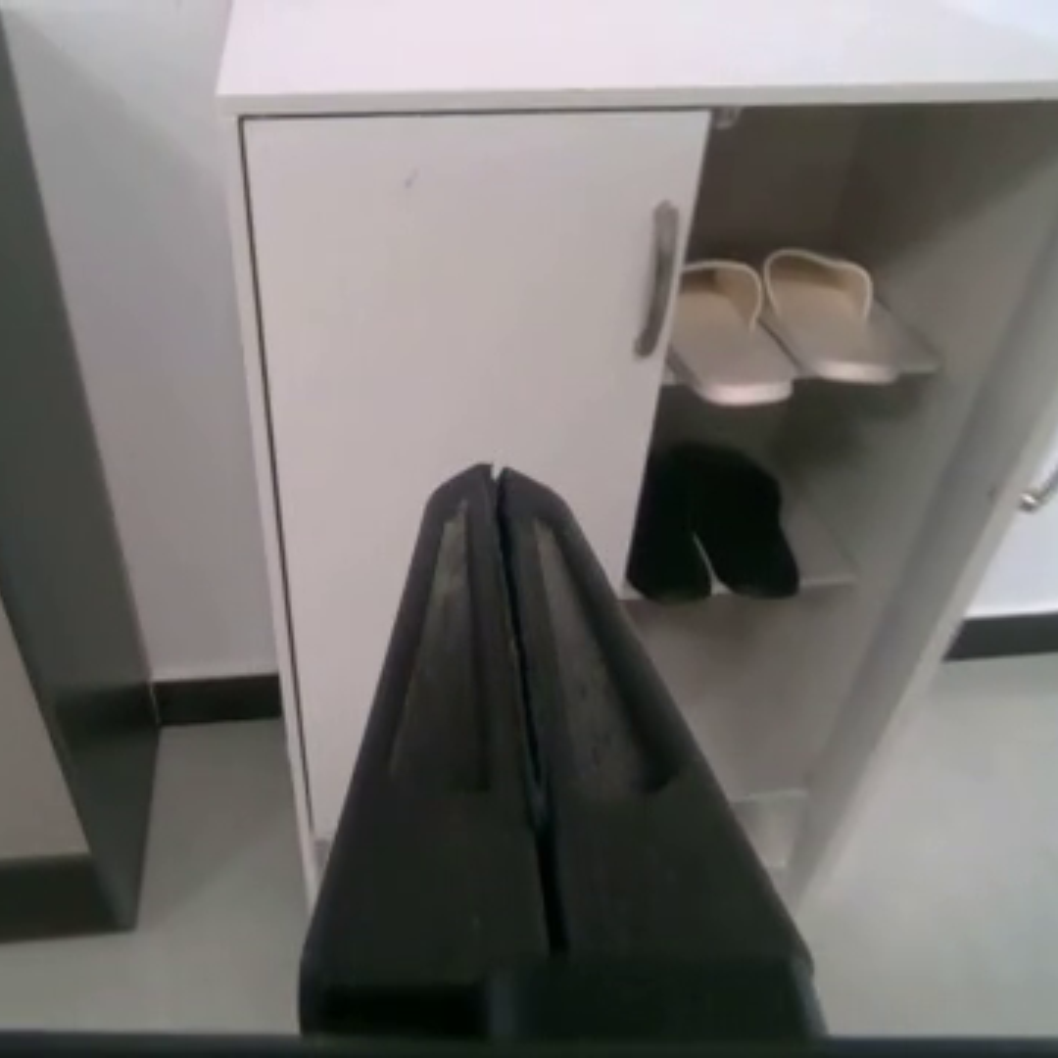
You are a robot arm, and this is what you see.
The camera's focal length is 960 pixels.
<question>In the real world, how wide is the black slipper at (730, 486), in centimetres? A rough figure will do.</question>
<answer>approx. 8 cm</answer>
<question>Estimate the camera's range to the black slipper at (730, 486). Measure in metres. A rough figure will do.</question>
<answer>approx. 0.92 m</answer>
